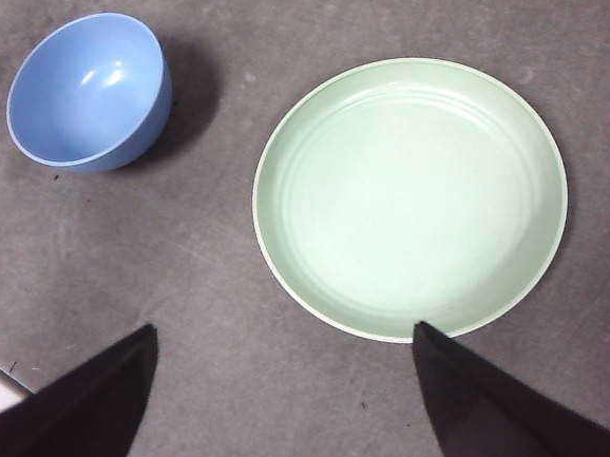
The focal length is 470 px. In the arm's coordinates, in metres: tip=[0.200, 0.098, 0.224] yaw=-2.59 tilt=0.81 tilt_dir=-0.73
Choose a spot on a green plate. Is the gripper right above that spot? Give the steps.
Green plate: pixel (411, 186)
Going straight down, the gripper lands at: (372, 390)
Offset right in the image ≈ 0.035 m
Offset up in the image ≈ 0.136 m
Image right, in the arm's axes = (cos(yaw), sin(yaw)) = (cos(-2.59), sin(-2.59)) = (-0.852, -0.524)
Image up, in the arm's axes = (-sin(yaw), cos(yaw)) = (0.524, -0.852)
Move = offset right × image right + offset up × image up = 0.035 × (-0.852, -0.524) + 0.136 × (0.524, -0.852) = (0.041, -0.134) m
New position = tip + move = (0.200, 0.098) + (0.041, -0.134) = (0.241, -0.036) m
Length of the move = √(0.041² + (-0.134)²) = 0.140 m
Lined up (within 0.02 m)? 0.140 ≥ 0.02, so no
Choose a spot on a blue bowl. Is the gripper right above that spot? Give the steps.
Blue bowl: pixel (90, 99)
Going straight down, the gripper lands at: (372, 390)
Offset right in the image ≈ -0.228 m
Offset up in the image ≈ 0.241 m
Image right, in the arm's axes = (cos(yaw), sin(yaw)) = (cos(-2.59), sin(-2.59)) = (-0.852, -0.524)
Image up, in the arm's axes = (-sin(yaw), cos(yaw)) = (0.524, -0.852)
Move = offset right × image right + offset up × image up = -0.228 × (-0.852, -0.524) + 0.241 × (0.524, -0.852) = (0.321, -0.086) m
New position = tip + move = (0.200, 0.098) + (0.321, -0.086) = (0.521, 0.012) m
Length of the move = √(0.321² + (-0.086)²) = 0.332 m
Lined up (within 0.02 m)? 0.332 ≥ 0.02, so no
